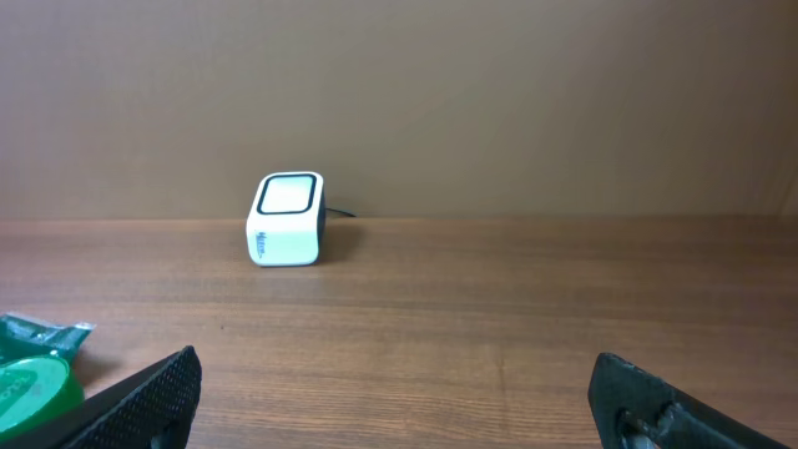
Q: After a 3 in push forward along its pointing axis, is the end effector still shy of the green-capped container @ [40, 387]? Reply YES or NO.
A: YES.
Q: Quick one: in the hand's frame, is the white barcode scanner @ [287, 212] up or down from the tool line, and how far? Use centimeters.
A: down 13.0
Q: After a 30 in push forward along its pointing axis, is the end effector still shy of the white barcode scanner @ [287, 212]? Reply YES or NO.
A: NO.
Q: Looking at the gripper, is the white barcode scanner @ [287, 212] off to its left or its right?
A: left
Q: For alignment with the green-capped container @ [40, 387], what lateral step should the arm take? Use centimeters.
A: left 21.1
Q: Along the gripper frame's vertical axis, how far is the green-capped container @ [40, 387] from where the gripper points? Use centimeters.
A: down 11.6
